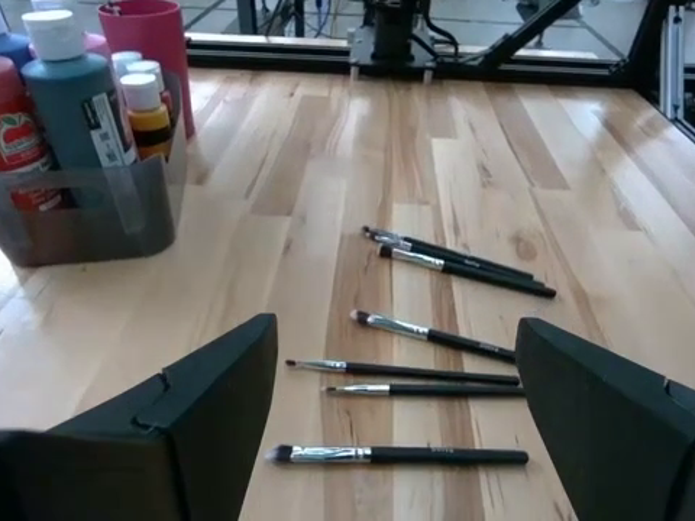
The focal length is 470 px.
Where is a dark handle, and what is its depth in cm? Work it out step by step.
Location: (387, 455)
Edges: (372, 454), (527, 458)
Size in the image = √((527 - 372)² + (458 - 454)²) = 155 px
True size ≈ 8.1 cm
Depth = focal length × true size / size in the image = 470 × 8.1 / 155 = 24.6 cm
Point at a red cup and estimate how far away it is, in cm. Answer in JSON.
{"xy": [142, 22], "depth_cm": 42.6}
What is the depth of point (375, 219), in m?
0.42
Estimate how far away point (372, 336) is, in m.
0.31
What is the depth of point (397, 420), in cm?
26.4
